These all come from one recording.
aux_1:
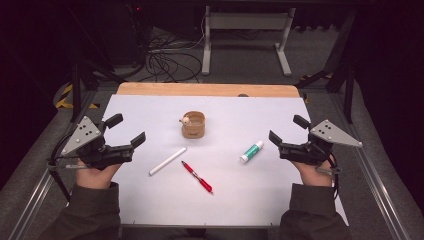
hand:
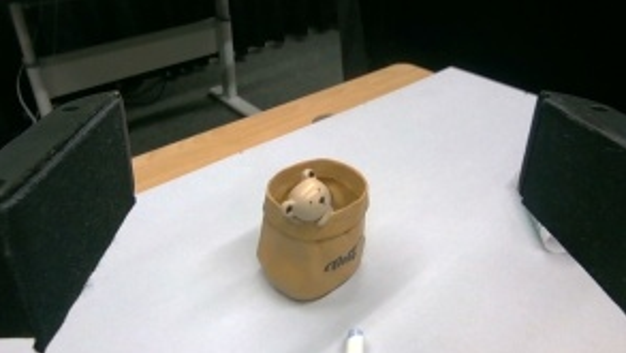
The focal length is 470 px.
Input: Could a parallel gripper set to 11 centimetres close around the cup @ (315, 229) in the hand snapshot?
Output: yes
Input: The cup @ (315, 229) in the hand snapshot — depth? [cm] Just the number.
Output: 31.4
